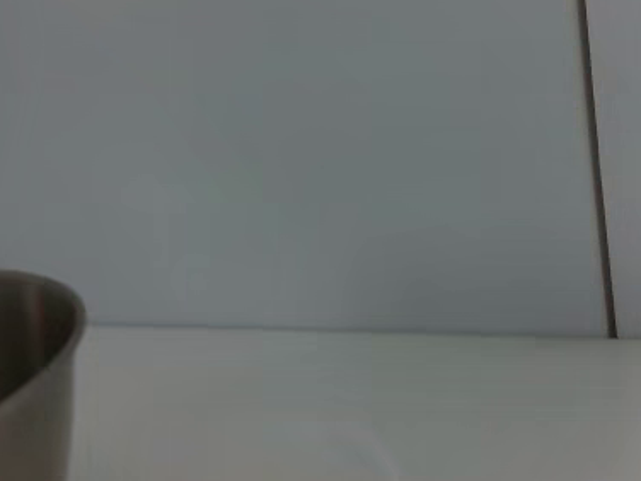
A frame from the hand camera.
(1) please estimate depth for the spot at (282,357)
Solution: 507 mm
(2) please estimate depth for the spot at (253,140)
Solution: 507 mm
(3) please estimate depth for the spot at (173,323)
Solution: 570 mm
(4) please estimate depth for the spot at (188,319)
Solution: 564 mm
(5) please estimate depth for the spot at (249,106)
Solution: 502 mm
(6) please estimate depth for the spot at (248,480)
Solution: 395 mm
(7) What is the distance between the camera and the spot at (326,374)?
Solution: 479 mm
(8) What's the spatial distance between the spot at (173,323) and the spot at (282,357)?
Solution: 89 mm
